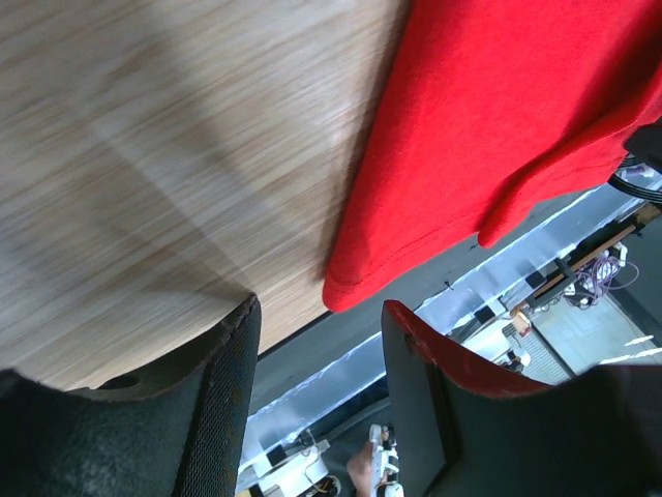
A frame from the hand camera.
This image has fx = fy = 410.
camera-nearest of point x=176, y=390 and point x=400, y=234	point x=176, y=390
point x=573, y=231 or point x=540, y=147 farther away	point x=573, y=231
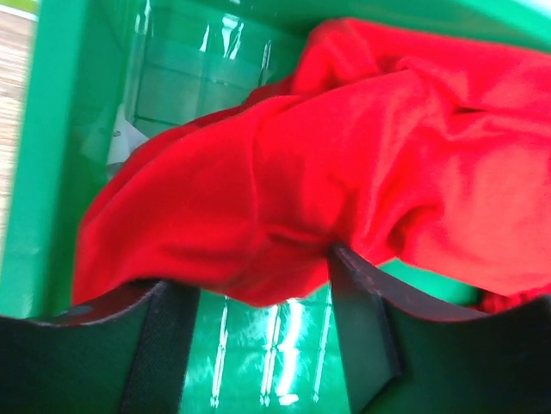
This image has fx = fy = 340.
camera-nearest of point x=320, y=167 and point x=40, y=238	point x=40, y=238
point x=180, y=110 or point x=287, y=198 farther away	point x=180, y=110
